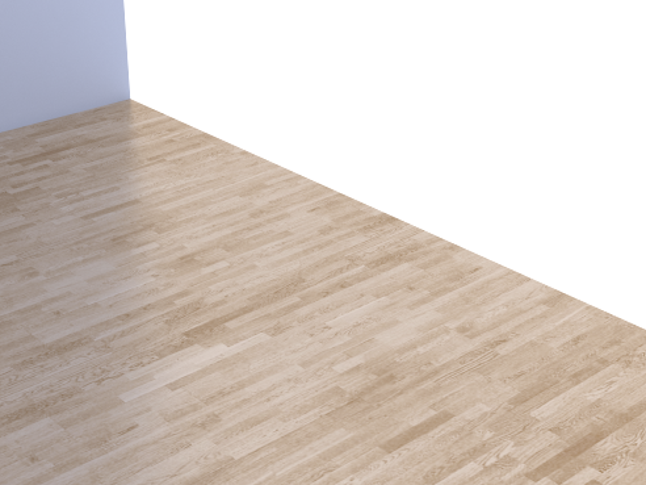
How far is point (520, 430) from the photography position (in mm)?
2462

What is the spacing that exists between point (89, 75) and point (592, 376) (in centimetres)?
231

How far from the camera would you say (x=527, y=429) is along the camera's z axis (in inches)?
97.1

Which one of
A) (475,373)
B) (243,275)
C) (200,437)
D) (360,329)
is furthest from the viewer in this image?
(243,275)

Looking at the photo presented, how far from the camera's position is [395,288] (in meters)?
3.01

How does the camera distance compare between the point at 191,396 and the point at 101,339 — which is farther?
the point at 101,339

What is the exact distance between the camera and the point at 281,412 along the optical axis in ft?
8.27

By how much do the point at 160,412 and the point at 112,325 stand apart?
1.31ft

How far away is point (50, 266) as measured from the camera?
3.12 m

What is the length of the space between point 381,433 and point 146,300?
797 mm

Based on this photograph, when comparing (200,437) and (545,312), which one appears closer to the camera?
(200,437)

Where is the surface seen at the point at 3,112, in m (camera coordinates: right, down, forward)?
(-1.11, -0.45, 4.01)

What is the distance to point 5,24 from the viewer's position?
3903mm

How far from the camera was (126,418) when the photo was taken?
2498mm

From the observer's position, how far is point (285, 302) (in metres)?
2.94

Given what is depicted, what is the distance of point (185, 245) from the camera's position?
3.24 m

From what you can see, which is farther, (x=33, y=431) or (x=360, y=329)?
(x=360, y=329)

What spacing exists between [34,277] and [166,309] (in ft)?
1.32

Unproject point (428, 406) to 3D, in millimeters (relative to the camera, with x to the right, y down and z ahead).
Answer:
(226, 349, 2536)

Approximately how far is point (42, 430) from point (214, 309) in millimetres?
599

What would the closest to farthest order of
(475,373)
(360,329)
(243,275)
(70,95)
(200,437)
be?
(200,437) < (475,373) < (360,329) < (243,275) < (70,95)

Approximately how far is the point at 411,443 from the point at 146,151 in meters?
1.78

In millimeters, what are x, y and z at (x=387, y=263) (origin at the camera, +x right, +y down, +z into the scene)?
(173, 55, 3136)
